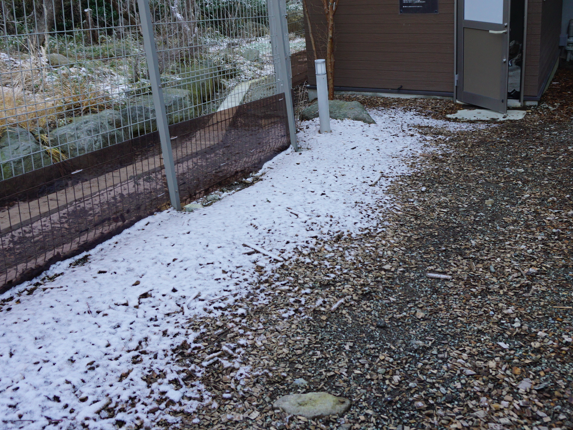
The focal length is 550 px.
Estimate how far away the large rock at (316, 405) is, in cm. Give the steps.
Endpoints: (275, 407), (350, 402)
Real span ≈ 30.7 cm
Span in pixels = √((350 − 275)² + (407 − 402)²) = 75 px
Depth = focal length × real span / span in pixels = 550 × 30.7 / 75 = 225.1 cm
